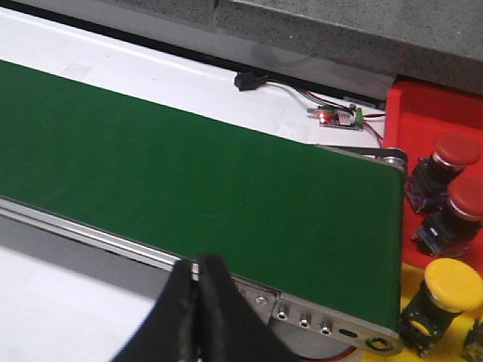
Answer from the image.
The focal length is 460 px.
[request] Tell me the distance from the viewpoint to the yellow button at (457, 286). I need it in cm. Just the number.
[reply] 30.2
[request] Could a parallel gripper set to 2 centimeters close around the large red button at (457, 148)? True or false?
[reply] False
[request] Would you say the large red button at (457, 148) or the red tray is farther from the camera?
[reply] red tray
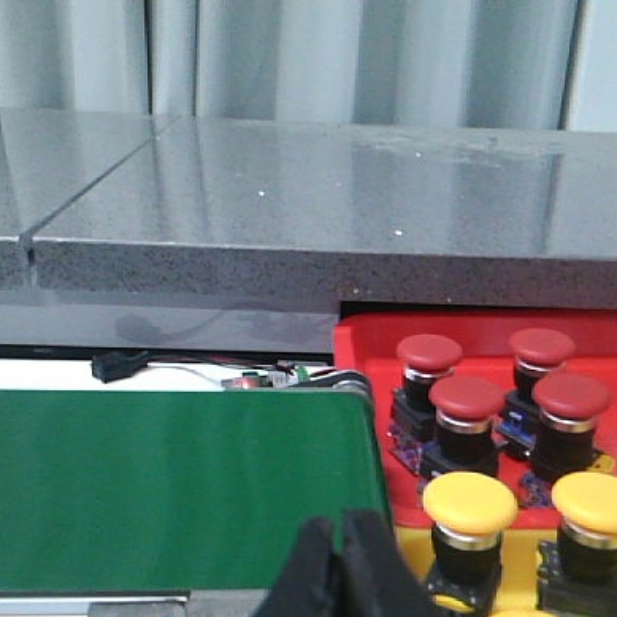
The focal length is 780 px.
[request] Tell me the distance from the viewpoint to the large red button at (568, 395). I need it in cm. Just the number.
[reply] 39.5
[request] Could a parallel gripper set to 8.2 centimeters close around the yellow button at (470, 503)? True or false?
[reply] True
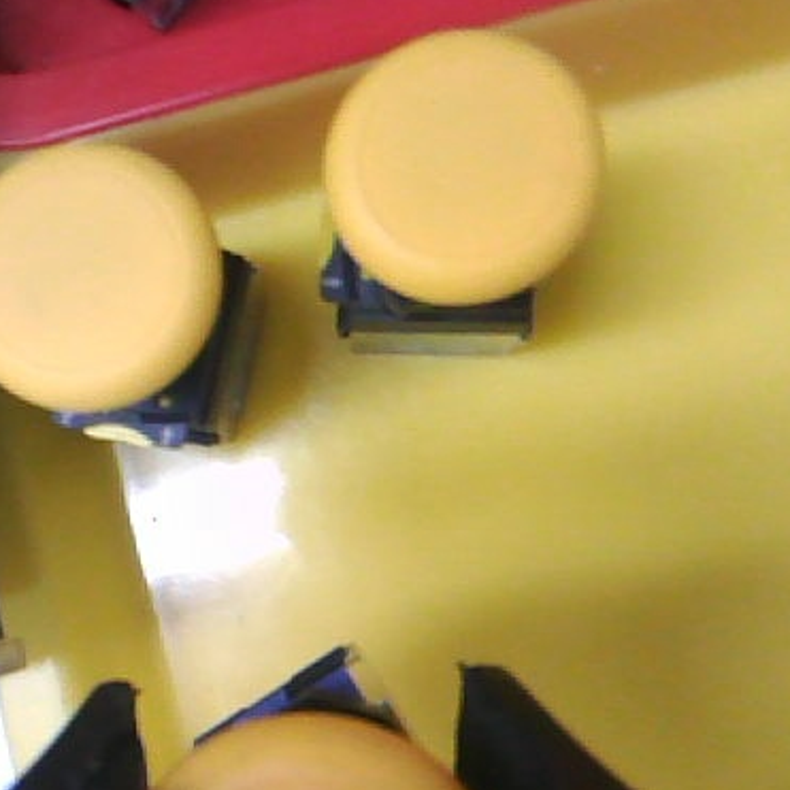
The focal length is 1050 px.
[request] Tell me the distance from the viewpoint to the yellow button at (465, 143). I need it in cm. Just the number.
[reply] 14.4
